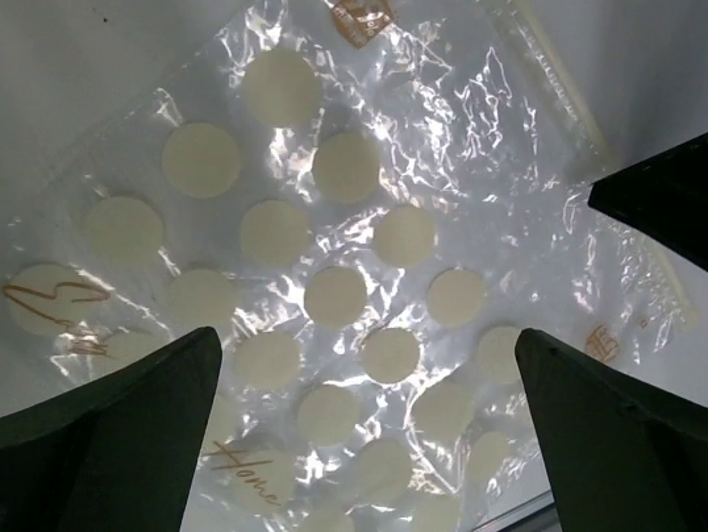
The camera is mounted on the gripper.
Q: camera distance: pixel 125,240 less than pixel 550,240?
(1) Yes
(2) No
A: (1) Yes
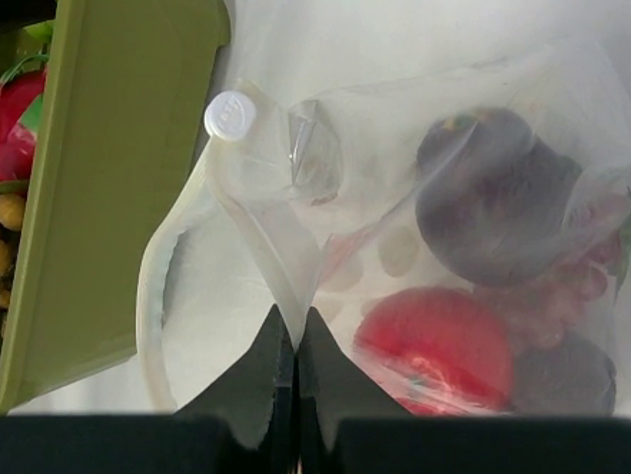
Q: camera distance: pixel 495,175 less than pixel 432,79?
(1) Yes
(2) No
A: (1) Yes
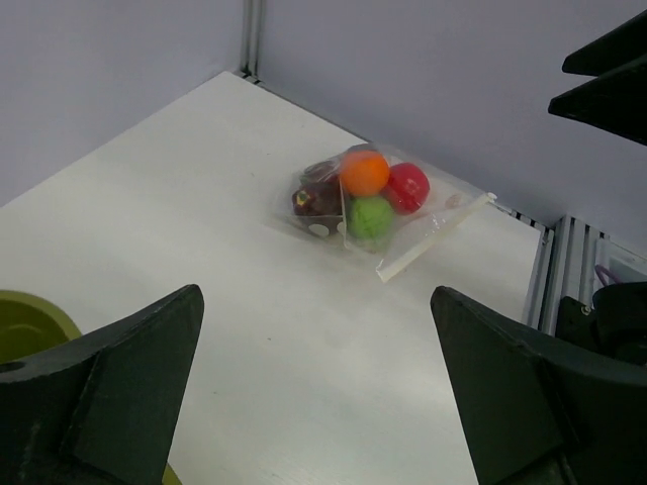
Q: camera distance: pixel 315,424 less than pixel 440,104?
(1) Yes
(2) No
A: (1) Yes
